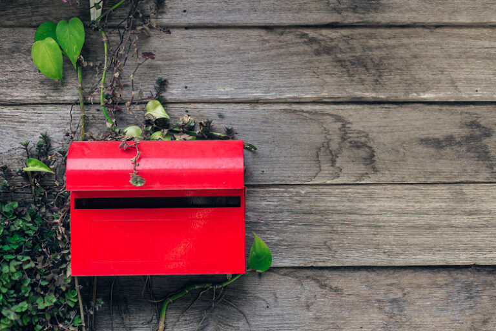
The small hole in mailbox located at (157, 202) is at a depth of 1.16 m.
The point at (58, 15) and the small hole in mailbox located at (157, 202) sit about 0.48 m from each other.
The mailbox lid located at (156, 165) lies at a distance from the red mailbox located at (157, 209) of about 0.09 m.
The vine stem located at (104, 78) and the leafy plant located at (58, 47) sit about 0.11 m from each other.
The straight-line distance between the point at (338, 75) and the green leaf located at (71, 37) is 0.58 m.
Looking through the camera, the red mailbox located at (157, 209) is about 1.16 m away.
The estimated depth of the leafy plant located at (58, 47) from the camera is 1.22 m.
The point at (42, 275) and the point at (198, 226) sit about 0.35 m from each other.
